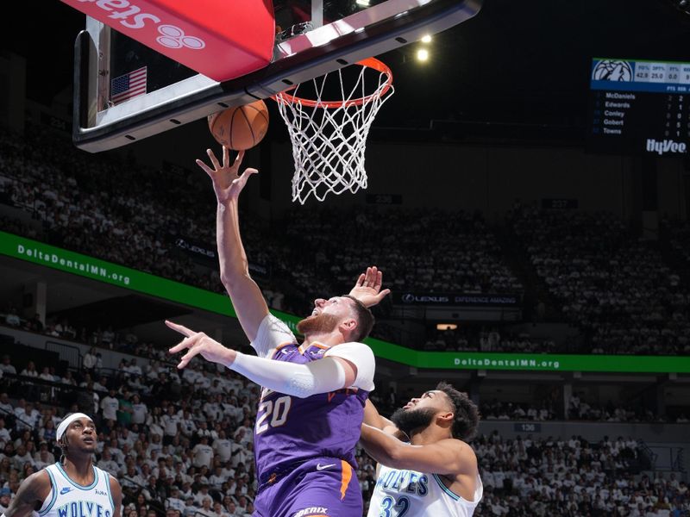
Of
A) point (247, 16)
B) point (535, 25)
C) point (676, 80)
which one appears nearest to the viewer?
point (247, 16)

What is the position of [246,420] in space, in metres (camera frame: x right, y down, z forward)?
(-1.91, 3.15, 18.50)

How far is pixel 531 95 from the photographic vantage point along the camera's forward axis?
1109 inches

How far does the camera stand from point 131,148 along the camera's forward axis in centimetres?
2697

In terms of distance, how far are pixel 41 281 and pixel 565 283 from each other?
16.4 metres

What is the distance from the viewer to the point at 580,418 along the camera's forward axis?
2827 cm

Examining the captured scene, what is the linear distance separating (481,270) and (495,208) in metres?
4.01

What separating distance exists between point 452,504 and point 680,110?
17179 mm

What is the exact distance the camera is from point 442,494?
4.64 meters

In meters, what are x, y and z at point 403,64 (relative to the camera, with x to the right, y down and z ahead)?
(1.52, -5.09, 25.02)

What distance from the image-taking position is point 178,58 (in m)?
4.43

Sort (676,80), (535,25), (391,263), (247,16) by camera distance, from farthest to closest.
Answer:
(391,263) → (535,25) → (676,80) → (247,16)

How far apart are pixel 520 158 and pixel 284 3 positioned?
29.7 m

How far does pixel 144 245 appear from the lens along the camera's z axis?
22000 mm

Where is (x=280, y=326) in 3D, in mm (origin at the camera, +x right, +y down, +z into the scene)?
(-307, 324, 4566)

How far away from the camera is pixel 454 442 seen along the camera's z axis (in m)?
4.64

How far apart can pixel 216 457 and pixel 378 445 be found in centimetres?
1264

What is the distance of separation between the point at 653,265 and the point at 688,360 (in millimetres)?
4325

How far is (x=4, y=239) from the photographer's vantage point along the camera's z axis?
17.9 meters

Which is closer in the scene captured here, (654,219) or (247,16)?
(247,16)

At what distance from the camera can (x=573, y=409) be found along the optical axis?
28578mm

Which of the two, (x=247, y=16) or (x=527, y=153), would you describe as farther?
(x=527, y=153)

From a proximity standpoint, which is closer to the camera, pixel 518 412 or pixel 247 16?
pixel 247 16
